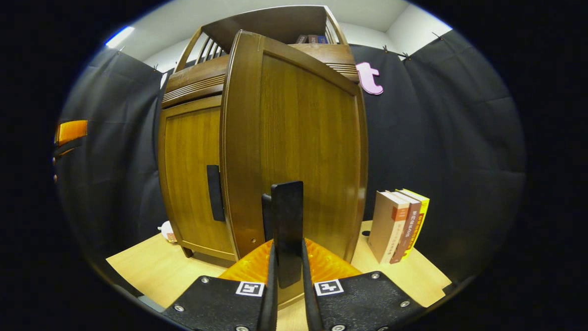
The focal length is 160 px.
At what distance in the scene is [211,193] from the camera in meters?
0.328

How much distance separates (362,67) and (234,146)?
1109 mm

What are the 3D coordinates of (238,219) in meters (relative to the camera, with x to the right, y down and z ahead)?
(-0.055, 0.062, 0.147)

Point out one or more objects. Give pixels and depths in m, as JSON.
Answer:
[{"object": "shoe cabinet", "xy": [191, 171], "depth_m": 0.362}]

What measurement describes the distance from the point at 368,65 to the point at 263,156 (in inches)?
44.83

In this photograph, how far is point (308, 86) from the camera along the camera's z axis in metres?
0.206

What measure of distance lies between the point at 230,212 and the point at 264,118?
11.6 cm

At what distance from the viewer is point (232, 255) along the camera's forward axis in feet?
1.265

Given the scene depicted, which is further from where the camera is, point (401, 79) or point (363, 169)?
point (401, 79)

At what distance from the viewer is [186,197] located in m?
0.373

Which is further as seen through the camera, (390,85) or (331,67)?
(390,85)

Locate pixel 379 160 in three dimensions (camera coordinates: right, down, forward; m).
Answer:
(0.513, -0.031, 0.854)

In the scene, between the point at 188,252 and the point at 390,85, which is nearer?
the point at 188,252

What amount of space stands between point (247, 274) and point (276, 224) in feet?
0.176

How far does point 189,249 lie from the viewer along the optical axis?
18.05 inches

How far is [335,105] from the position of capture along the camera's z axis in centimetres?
25.6

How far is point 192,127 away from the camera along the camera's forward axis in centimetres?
34.7

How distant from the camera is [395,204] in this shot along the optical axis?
416mm
